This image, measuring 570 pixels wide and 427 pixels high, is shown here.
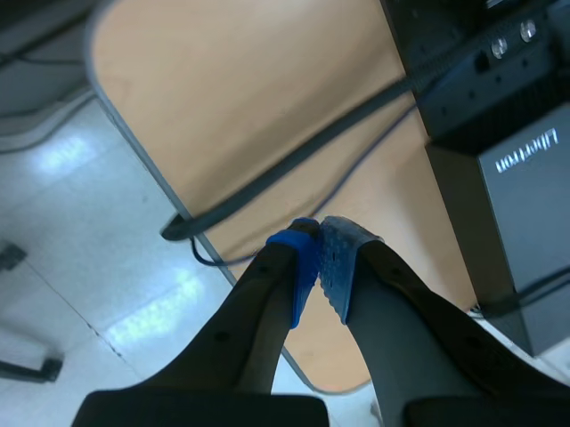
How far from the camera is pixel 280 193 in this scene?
334 mm

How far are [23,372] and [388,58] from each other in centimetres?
137.5

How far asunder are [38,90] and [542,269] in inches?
34.62

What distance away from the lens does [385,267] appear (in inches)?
3.68

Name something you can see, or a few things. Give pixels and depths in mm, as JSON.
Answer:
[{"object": "wooden desk", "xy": [267, 107], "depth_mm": 307}]

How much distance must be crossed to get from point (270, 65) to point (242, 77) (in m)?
0.03

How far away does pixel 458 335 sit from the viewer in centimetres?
6.7

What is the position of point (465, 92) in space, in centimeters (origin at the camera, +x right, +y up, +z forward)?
(17.1, 12.4, 33.4)

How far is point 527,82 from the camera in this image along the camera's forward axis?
1.135ft

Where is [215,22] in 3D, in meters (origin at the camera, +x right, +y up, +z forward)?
(-0.057, 0.158, 0.277)

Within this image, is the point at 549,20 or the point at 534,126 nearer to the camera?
the point at 534,126

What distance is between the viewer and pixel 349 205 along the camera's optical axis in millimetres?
354

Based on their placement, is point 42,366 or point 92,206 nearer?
point 92,206

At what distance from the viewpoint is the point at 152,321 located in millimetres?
1181

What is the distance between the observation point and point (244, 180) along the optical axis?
1.060 ft

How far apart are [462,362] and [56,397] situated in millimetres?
1534

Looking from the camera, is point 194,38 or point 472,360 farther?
point 194,38

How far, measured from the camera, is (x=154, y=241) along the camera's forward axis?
1.09 m
